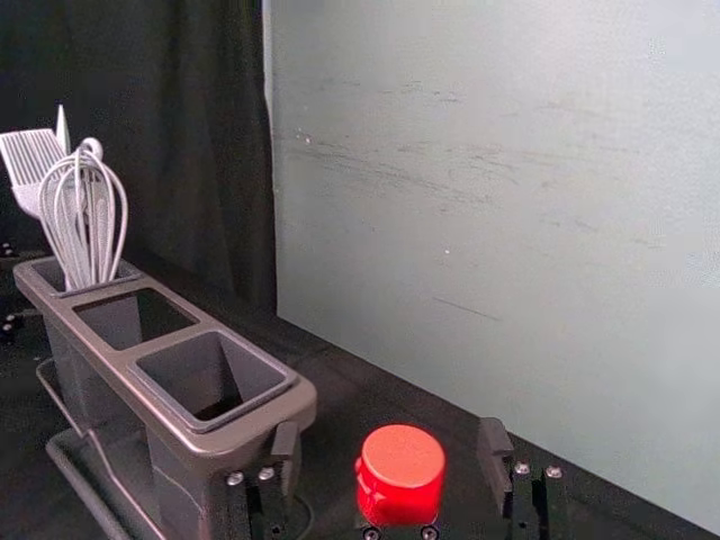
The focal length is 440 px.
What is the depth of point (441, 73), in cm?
66.7
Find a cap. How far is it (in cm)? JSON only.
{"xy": [402, 474], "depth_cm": 14.7}
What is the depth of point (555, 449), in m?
0.73
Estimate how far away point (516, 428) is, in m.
0.77
